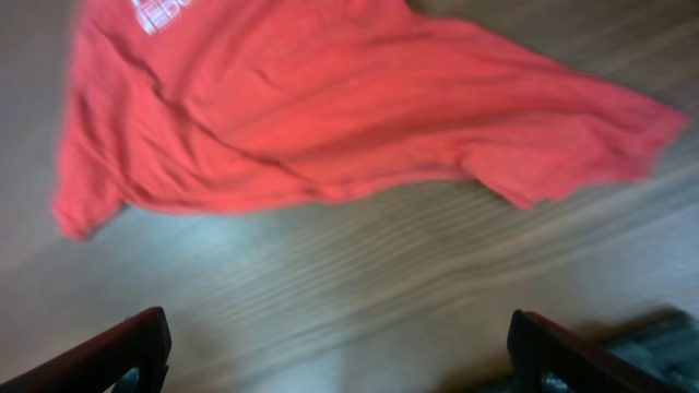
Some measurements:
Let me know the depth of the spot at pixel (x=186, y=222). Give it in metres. That's 0.419 m.
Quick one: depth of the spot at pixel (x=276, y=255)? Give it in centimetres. Estimated at 39.7 cm.
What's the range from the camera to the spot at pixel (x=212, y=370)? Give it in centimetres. Roughly 42.4 cm.
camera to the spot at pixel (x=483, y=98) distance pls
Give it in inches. About 13.3 in.
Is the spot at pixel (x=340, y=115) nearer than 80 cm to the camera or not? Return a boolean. True
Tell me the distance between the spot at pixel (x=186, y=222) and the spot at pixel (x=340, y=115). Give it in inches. roughly 8.7 in
